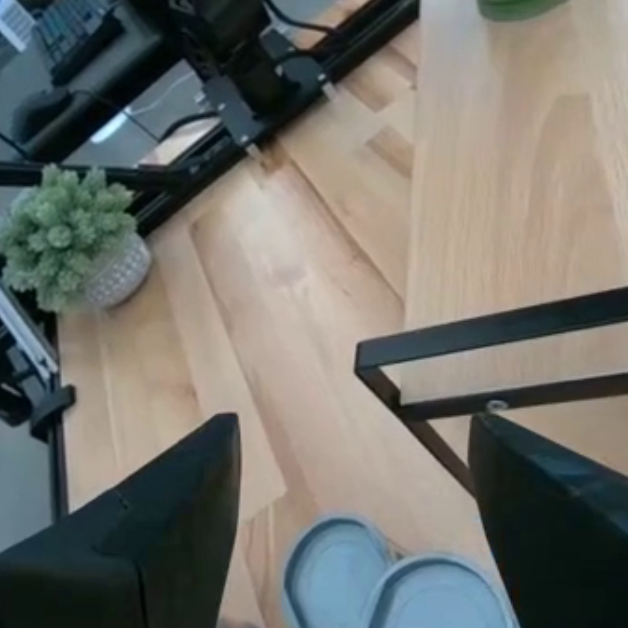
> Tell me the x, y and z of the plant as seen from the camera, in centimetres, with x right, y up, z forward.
(-22.7, 10.4, 57.6)
